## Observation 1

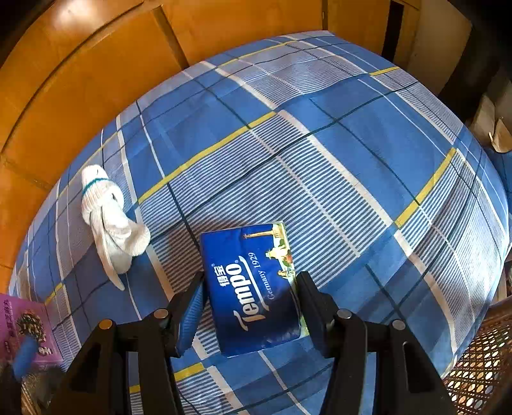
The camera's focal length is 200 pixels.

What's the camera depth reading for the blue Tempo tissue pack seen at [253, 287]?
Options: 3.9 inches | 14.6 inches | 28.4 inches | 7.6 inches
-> 3.9 inches
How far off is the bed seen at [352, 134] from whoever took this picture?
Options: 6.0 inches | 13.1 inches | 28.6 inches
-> 6.0 inches
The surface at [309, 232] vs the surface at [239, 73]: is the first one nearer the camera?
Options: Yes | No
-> Yes
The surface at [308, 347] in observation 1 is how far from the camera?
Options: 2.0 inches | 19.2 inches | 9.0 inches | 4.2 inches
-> 4.2 inches
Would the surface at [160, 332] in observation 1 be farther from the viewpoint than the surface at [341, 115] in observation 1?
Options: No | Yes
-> No
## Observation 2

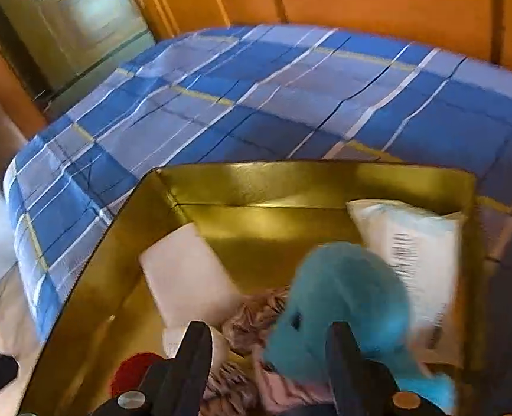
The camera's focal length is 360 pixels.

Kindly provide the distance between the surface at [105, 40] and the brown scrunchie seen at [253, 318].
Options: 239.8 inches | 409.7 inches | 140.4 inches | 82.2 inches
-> 140.4 inches
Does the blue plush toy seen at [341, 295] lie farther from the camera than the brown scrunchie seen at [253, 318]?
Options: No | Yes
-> No
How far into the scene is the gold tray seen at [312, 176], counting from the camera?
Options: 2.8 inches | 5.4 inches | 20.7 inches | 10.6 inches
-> 10.6 inches
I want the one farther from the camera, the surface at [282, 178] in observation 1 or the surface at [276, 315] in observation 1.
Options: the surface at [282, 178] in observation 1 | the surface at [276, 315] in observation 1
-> the surface at [282, 178] in observation 1
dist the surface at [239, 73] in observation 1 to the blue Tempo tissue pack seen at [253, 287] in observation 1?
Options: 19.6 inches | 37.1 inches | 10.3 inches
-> 10.3 inches
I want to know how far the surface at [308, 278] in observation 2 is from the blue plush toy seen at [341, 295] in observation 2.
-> 0.8 inches
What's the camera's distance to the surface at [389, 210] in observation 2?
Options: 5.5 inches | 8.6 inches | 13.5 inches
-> 8.6 inches
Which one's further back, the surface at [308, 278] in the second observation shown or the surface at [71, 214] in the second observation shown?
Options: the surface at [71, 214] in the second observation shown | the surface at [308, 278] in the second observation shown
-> the surface at [71, 214] in the second observation shown
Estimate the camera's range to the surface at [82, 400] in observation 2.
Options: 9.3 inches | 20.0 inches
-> 9.3 inches
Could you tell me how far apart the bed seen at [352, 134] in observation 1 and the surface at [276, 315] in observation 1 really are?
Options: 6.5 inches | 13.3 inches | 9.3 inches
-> 6.5 inches
